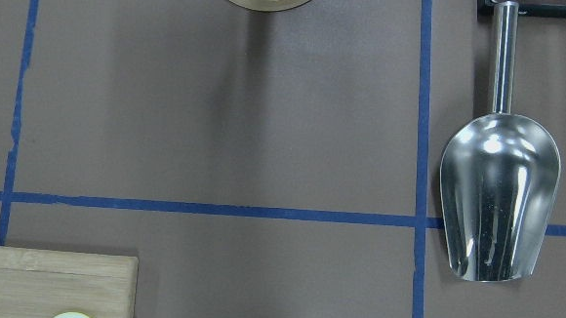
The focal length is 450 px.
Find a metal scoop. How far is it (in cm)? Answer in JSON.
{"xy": [500, 166], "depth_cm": 37.5}
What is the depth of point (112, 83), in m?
0.453
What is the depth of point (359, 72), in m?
0.436
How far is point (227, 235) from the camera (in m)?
0.427
